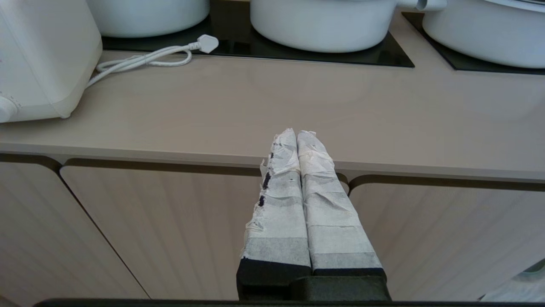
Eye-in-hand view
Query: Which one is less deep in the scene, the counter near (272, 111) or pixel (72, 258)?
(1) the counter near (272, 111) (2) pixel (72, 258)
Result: 1
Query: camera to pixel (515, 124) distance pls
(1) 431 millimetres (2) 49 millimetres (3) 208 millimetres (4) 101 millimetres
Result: 1
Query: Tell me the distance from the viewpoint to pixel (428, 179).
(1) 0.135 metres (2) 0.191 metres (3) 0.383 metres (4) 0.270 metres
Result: 3
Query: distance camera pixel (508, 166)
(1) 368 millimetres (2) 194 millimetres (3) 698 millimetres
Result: 1
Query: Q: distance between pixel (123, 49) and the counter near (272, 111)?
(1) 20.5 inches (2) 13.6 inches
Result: 2
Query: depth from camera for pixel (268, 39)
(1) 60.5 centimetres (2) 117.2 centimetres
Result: 1
